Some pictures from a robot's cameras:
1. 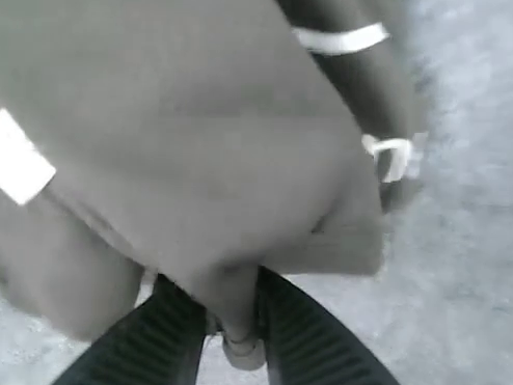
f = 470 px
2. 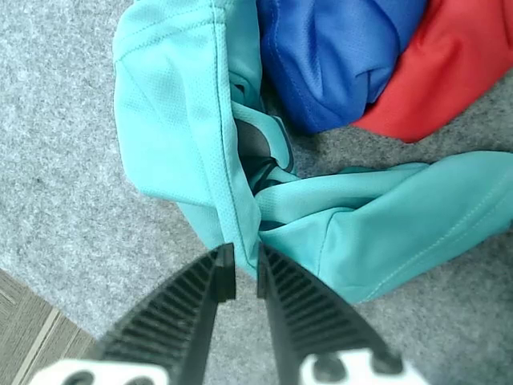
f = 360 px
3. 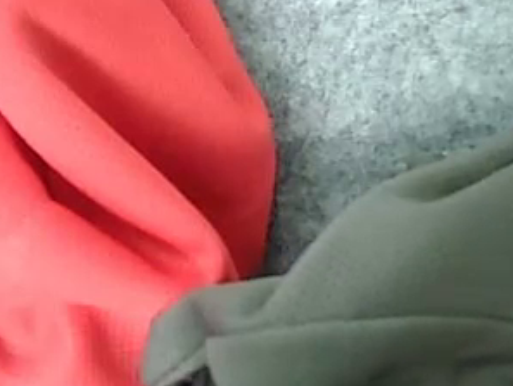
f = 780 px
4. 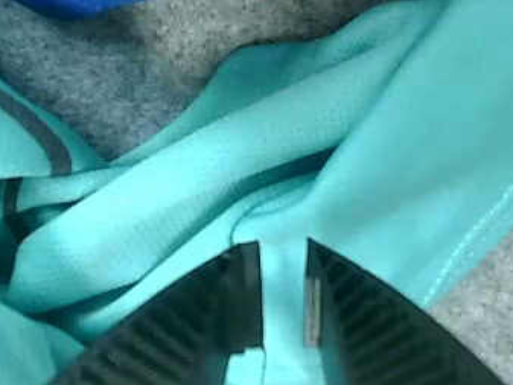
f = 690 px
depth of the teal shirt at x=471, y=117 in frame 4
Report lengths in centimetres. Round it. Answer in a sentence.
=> Relative to the camera, the teal shirt at x=471, y=117 in frame 4 sits at a depth of 12 centimeters.
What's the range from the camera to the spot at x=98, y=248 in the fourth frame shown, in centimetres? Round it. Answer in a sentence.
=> The spot at x=98, y=248 in the fourth frame shown has a depth from the camera of 14 centimeters.
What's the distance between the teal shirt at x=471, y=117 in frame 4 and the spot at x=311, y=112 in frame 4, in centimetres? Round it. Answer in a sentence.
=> The 3D distance between the teal shirt at x=471, y=117 in frame 4 and the spot at x=311, y=112 in frame 4 comes to 3 centimeters.
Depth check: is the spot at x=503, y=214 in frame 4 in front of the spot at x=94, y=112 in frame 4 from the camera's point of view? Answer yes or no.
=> yes
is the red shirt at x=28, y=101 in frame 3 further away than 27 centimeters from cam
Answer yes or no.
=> no
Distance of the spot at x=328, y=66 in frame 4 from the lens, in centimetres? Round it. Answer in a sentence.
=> The spot at x=328, y=66 in frame 4 appears at a camera distance of 13 centimeters.
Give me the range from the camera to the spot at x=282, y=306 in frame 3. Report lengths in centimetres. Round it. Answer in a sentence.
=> The spot at x=282, y=306 in frame 3 appears at a camera distance of 12 centimeters.
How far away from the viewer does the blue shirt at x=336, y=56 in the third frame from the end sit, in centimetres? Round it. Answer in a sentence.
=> The camera depth at the blue shirt at x=336, y=56 in the third frame from the end is 16 centimeters.
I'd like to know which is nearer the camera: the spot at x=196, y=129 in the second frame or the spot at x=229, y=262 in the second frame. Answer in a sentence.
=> Between the spot at x=196, y=129 in the second frame and the spot at x=229, y=262 in the second frame, the one closer to the camera is the spot at x=229, y=262 in the second frame.
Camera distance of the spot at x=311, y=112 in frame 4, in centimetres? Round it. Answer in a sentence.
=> Judging by eye, the spot at x=311, y=112 in frame 4 is 13 centimeters from the camera.
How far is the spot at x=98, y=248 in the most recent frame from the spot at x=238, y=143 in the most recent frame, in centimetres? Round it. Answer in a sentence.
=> Measured in 3D, the distance from the spot at x=98, y=248 in the most recent frame to the spot at x=238, y=143 in the most recent frame is 4 centimeters.
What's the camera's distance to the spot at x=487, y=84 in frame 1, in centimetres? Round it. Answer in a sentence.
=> From the lens, the spot at x=487, y=84 in frame 1 is about 13 centimeters away.
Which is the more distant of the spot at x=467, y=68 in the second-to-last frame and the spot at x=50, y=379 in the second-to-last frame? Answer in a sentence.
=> Ranking the spot at x=467, y=68 in the second-to-last frame and the spot at x=50, y=379 in the second-to-last frame by depth, the farther comes out as the spot at x=467, y=68 in the second-to-last frame.
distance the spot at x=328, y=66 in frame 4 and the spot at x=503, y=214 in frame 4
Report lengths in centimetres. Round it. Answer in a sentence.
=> The spot at x=503, y=214 in frame 4 lies at a distance from the spot at x=328, y=66 in frame 4 of about 5 centimeters.
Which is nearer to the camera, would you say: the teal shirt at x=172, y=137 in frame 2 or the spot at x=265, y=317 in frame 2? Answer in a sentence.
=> Comparing the teal shirt at x=172, y=137 in frame 2 and the spot at x=265, y=317 in frame 2, the smaller distance from the camera belongs to the teal shirt at x=172, y=137 in frame 2.
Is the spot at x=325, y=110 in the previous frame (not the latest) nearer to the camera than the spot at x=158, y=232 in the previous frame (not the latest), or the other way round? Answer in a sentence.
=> Of the spot at x=158, y=232 in the previous frame (not the latest) and the spot at x=325, y=110 in the previous frame (not the latest), the camera is closer to the spot at x=158, y=232 in the previous frame (not the latest).
